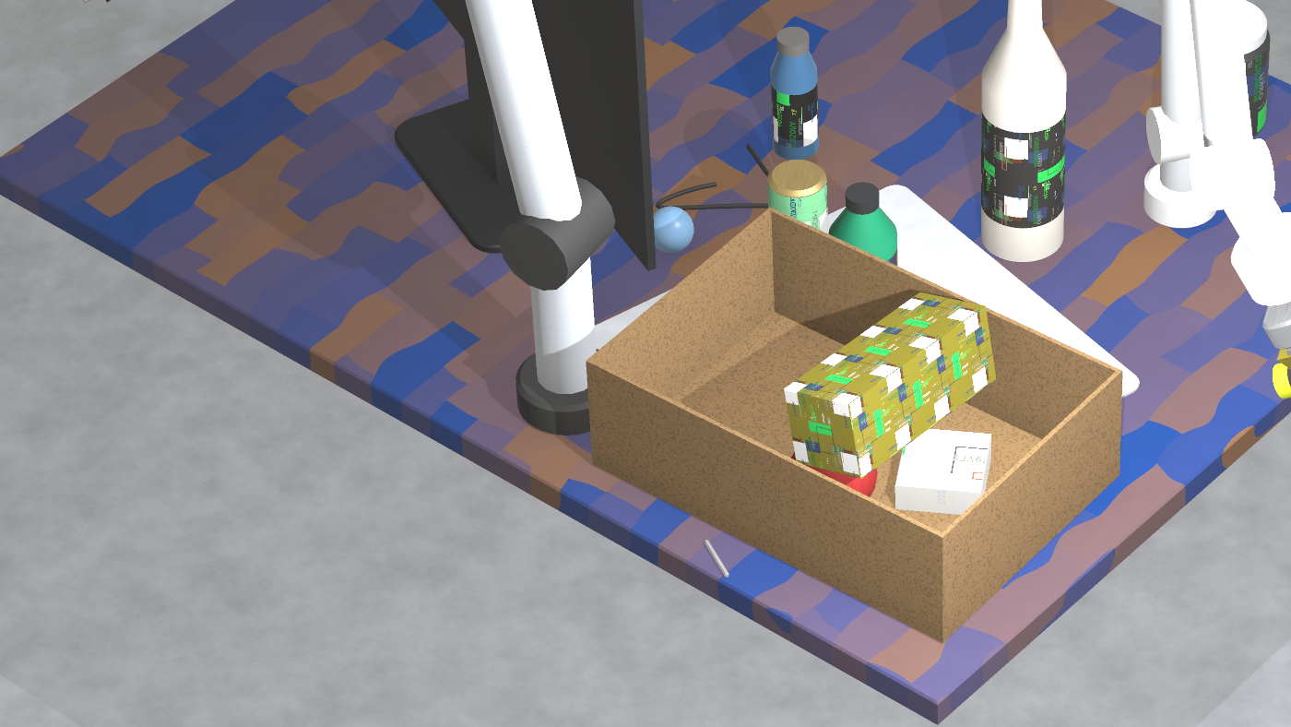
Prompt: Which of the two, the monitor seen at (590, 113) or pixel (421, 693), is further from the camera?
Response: Pixel (421, 693).

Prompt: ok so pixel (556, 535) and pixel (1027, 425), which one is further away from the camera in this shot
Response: Pixel (556, 535).

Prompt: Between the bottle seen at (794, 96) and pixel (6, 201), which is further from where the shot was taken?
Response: Pixel (6, 201).

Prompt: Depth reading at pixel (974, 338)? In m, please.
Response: 4.14 metres.

